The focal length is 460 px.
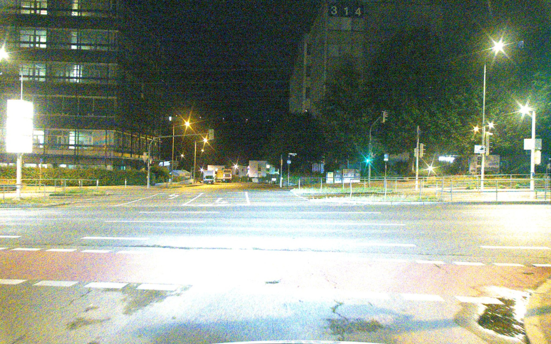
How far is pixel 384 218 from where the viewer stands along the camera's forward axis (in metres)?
15.4

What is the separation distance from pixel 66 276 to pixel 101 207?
14133mm

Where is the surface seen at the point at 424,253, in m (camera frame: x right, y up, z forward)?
(2.89, -1.61, 9.26)

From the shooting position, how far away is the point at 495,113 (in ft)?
151

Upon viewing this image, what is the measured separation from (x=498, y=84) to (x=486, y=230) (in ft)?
128

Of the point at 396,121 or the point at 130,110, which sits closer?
the point at 396,121

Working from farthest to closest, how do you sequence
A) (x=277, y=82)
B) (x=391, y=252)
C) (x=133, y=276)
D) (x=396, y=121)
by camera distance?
(x=396, y=121) > (x=277, y=82) > (x=391, y=252) > (x=133, y=276)

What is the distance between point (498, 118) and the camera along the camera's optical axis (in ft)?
153

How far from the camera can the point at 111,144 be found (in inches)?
2193

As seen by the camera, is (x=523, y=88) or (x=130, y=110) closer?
(x=523, y=88)

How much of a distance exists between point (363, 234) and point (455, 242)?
7.12ft

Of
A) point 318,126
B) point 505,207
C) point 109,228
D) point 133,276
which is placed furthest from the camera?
point 318,126

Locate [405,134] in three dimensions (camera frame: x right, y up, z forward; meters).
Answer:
(13.63, 3.65, 50.14)

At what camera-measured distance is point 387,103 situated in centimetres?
5155

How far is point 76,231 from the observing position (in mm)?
11649

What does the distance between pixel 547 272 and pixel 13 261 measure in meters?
8.82

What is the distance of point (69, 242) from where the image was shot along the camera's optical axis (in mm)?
9901

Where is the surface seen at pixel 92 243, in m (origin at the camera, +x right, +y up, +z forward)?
(-3.98, -1.50, 9.84)

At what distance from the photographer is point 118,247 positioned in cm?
938

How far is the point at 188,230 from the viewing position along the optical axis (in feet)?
39.4

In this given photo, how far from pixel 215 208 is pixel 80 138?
43.1 m

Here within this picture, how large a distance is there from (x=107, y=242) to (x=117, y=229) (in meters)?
2.27

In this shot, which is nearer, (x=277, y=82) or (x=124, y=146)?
(x=277, y=82)
